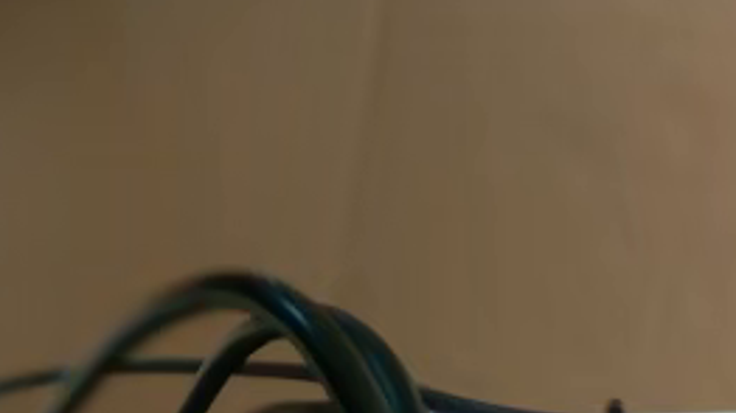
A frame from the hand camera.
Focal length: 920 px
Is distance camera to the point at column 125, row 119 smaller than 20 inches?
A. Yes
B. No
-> B. No
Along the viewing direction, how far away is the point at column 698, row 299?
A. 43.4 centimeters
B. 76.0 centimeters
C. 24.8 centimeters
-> B. 76.0 centimeters
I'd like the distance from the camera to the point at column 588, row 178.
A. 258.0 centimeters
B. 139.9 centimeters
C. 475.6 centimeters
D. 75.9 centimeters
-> D. 75.9 centimeters
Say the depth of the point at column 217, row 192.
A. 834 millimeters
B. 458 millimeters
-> A. 834 millimeters
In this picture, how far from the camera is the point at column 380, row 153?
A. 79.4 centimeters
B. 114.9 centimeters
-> A. 79.4 centimeters
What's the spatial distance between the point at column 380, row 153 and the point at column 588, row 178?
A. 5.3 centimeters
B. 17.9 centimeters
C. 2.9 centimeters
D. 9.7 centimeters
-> B. 17.9 centimeters
